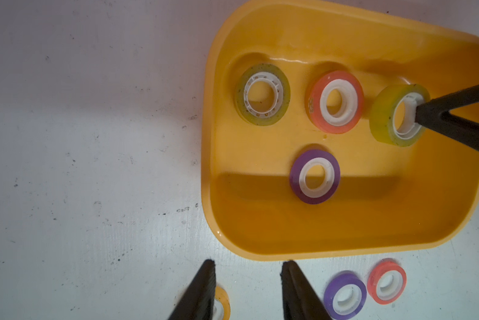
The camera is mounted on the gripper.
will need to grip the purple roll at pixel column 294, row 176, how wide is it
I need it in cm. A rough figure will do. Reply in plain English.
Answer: Best guess: 5 cm.
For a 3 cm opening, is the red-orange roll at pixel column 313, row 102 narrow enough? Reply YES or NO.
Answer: NO
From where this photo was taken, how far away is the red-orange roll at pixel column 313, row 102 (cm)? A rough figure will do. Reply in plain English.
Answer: Roughly 19 cm from the viewpoint.
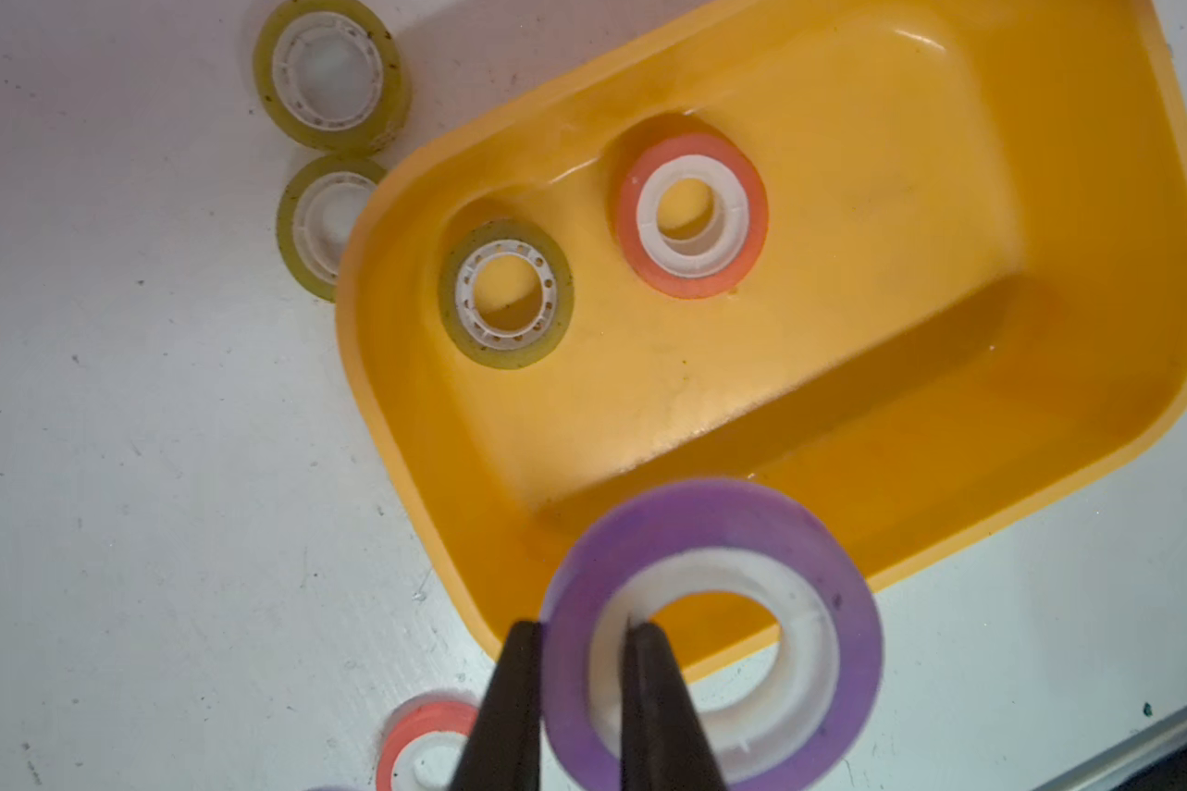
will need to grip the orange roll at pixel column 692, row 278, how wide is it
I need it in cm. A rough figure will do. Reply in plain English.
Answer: Best guess: 5 cm.
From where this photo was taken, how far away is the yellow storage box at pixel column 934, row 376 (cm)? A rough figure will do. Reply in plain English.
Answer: Roughly 25 cm from the viewpoint.
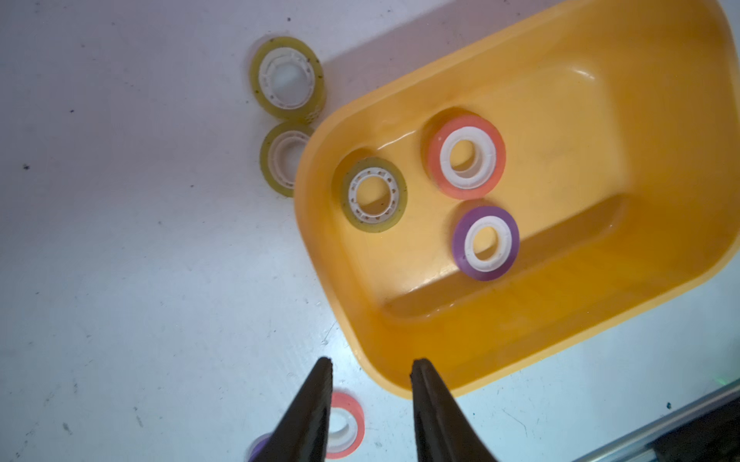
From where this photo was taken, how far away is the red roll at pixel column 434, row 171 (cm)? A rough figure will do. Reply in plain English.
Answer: Roughly 18 cm from the viewpoint.
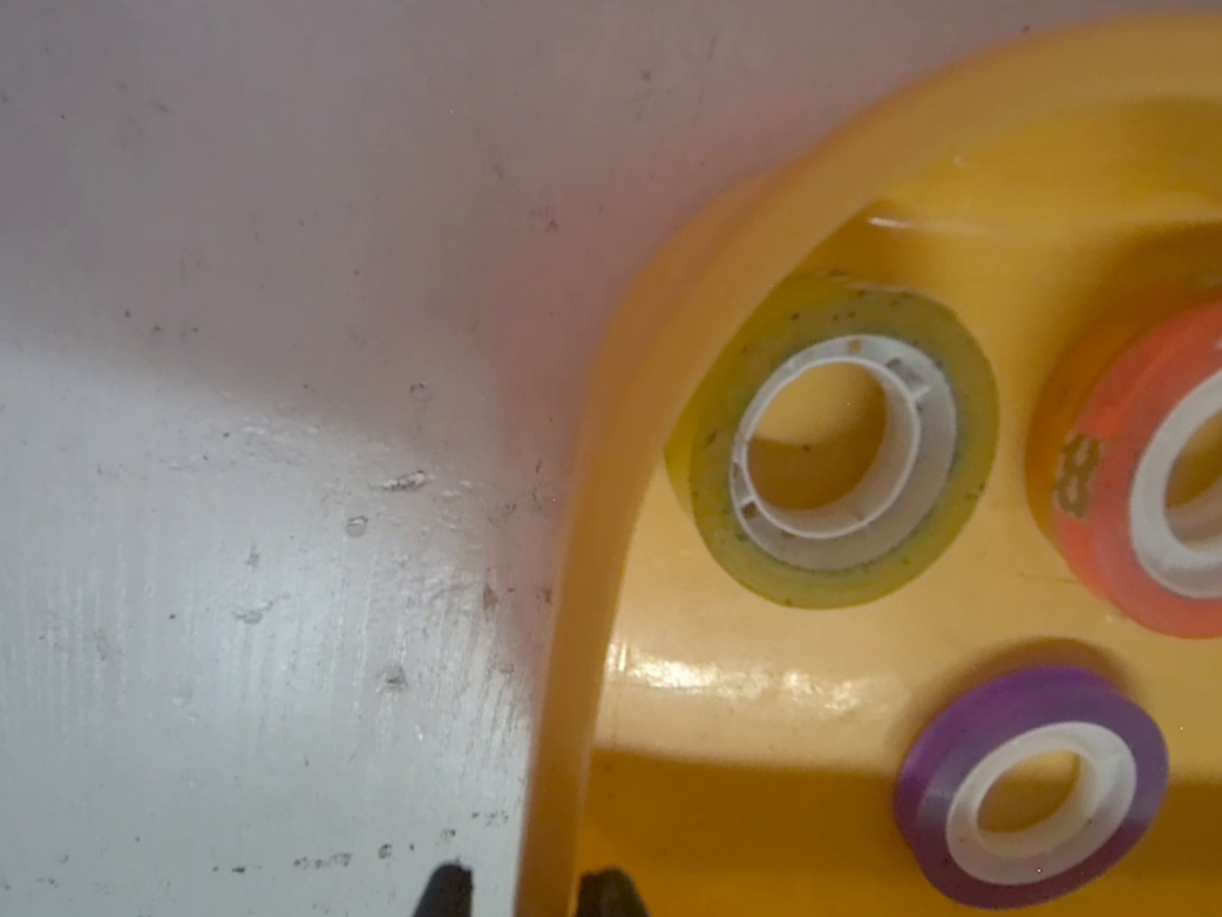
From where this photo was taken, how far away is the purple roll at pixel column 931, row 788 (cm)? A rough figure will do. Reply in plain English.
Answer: Roughly 16 cm from the viewpoint.
